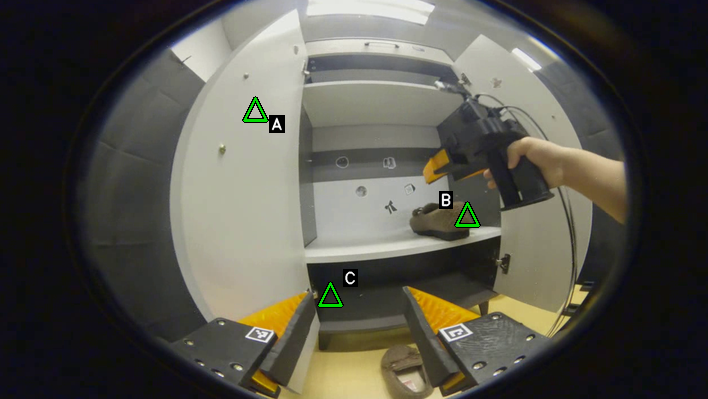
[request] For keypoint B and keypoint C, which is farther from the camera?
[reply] Keypoint C.
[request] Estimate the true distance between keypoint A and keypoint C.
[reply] 51.4 cm.
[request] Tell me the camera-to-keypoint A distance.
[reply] 15.9 cm.
